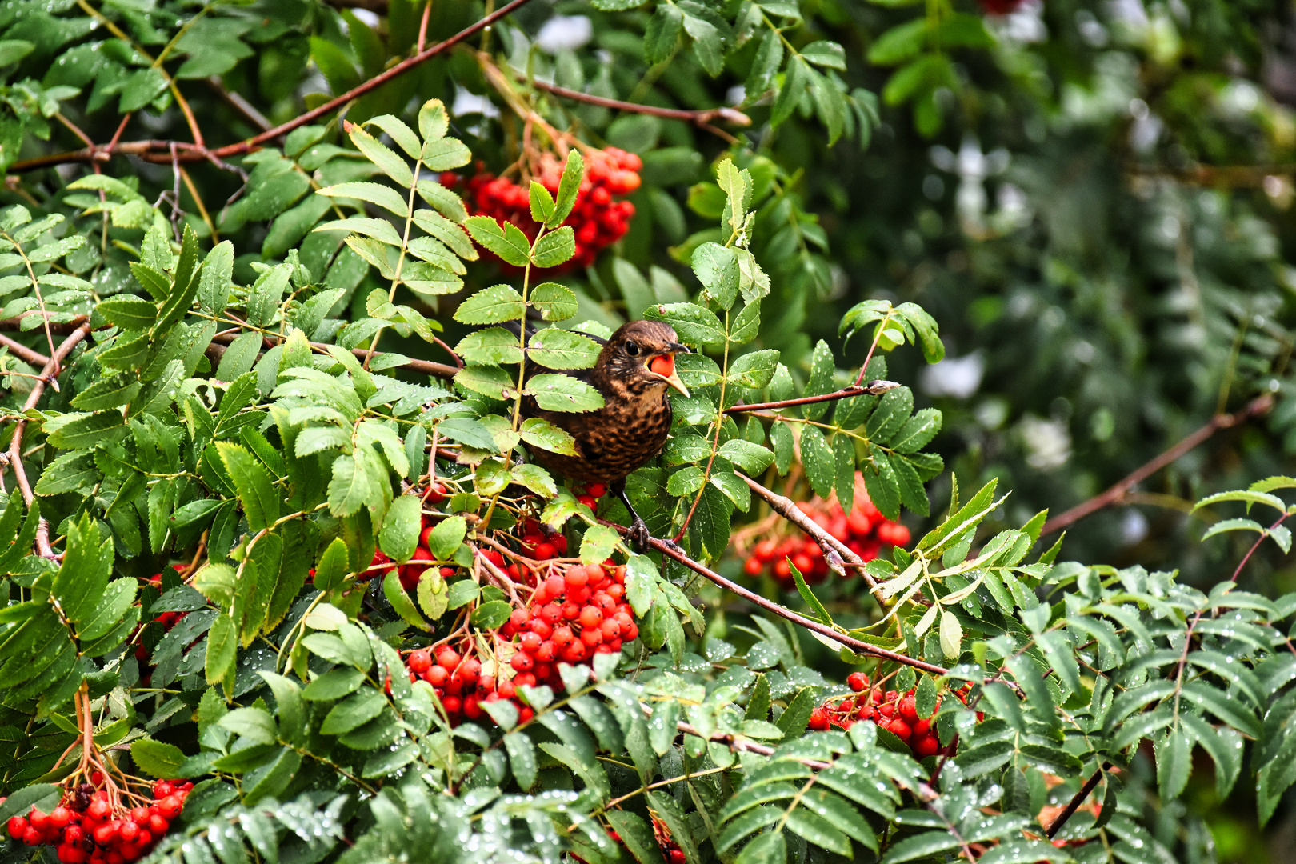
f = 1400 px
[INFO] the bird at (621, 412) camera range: 32.2 in
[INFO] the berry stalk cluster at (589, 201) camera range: 40.6 in
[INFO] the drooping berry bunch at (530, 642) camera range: 27.9 in
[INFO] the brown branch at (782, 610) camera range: 30.3 in
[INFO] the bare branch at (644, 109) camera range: 42.2 in
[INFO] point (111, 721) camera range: 29.6 in
